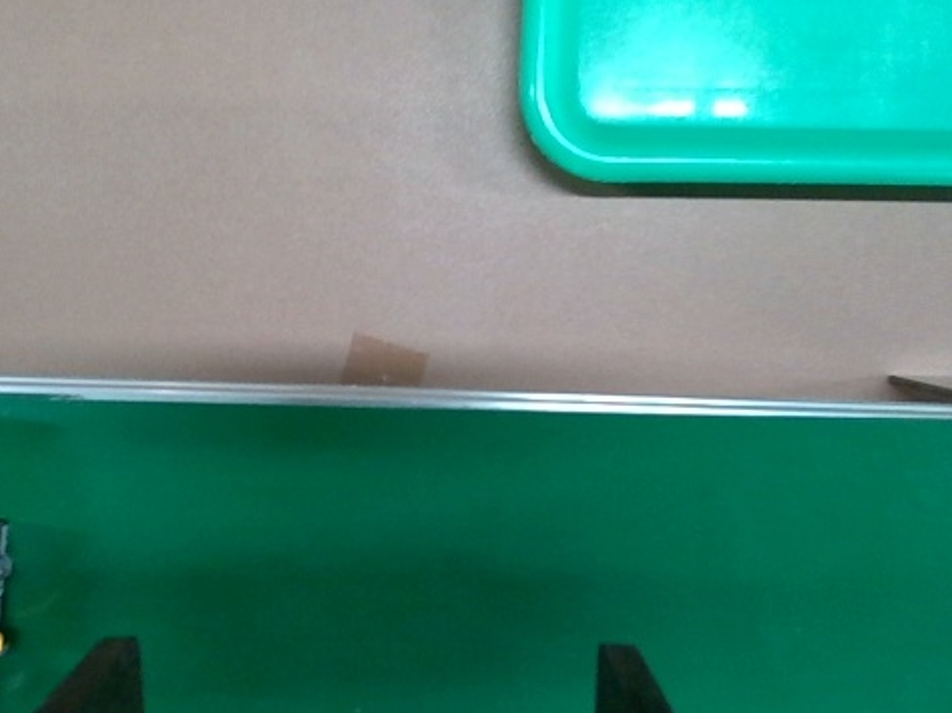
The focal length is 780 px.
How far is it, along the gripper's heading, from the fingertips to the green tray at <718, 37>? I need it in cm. 13 centimeters from the fingertips.
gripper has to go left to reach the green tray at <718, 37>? no
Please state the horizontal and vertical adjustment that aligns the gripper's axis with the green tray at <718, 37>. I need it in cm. It's 11 centimeters to the right and 17 centimeters up in the gripper's frame.
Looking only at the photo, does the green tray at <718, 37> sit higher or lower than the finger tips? The green tray at <718, 37> is higher in the photo.
